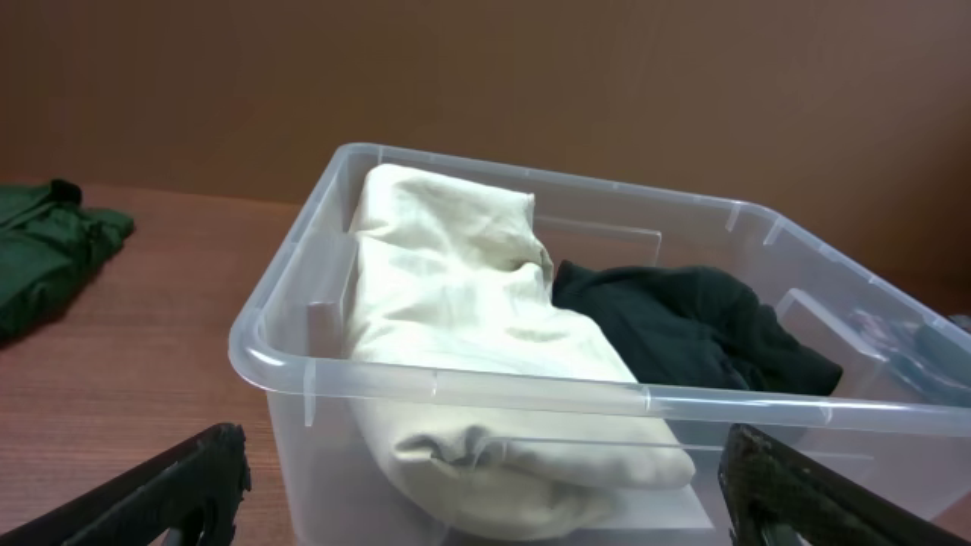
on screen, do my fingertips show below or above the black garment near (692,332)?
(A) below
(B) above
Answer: (A) below
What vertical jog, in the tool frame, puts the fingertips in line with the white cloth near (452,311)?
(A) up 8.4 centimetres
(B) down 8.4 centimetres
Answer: (B) down 8.4 centimetres
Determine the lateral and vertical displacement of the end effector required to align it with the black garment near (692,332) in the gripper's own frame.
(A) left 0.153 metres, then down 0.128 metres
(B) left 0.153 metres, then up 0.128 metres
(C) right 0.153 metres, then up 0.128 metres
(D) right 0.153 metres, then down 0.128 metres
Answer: (D) right 0.153 metres, then down 0.128 metres
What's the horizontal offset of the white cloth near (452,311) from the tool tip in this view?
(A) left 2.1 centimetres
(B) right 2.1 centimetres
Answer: (A) left 2.1 centimetres
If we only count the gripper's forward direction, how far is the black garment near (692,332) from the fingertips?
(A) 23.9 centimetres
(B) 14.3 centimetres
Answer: (A) 23.9 centimetres
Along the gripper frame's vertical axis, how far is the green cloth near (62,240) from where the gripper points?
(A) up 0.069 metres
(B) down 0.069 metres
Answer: (B) down 0.069 metres
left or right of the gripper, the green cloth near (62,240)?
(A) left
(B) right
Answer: (A) left
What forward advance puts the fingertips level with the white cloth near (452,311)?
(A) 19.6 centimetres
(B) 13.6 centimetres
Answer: (A) 19.6 centimetres
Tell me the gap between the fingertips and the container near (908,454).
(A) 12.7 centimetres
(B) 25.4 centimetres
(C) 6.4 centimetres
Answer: (B) 25.4 centimetres
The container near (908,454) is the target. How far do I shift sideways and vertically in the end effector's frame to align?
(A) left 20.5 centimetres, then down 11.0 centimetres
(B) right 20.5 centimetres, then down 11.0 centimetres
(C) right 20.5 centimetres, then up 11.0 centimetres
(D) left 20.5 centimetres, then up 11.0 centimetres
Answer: (B) right 20.5 centimetres, then down 11.0 centimetres
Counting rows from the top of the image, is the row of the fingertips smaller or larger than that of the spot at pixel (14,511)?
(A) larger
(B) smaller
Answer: (B) smaller
